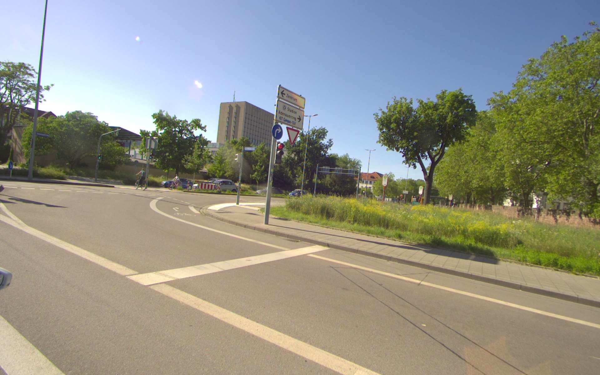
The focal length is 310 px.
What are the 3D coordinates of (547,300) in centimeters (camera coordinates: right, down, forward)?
(517, 212, 649)

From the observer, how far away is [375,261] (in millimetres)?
8335

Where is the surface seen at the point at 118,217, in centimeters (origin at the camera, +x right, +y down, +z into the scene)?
(-614, 68, 1035)

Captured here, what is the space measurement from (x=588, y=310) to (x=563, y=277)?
2.63 m

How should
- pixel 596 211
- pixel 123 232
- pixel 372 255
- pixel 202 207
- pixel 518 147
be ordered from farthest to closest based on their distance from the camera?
pixel 518 147
pixel 596 211
pixel 202 207
pixel 372 255
pixel 123 232

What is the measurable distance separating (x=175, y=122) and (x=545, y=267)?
53.3 m

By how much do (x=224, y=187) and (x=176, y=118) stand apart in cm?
2201

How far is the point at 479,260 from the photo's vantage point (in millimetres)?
9428

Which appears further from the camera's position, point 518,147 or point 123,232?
point 518,147

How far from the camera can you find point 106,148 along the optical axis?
3999 cm

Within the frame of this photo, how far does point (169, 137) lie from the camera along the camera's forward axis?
4979 centimetres

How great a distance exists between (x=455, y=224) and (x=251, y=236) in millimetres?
7976

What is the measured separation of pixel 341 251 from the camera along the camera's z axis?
927cm

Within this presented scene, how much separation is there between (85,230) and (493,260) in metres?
11.6

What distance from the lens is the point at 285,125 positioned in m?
14.0

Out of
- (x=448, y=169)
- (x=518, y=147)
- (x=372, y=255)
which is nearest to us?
(x=372, y=255)

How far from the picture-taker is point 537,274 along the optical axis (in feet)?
27.4

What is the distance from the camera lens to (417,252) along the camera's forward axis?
32.0 ft

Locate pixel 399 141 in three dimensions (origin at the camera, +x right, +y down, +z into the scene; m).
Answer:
(8.59, -4.63, 27.03)

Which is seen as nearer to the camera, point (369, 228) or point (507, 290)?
point (507, 290)

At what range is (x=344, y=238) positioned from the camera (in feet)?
35.5

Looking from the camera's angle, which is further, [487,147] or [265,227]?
[487,147]

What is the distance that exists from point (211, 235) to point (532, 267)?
31.3 feet
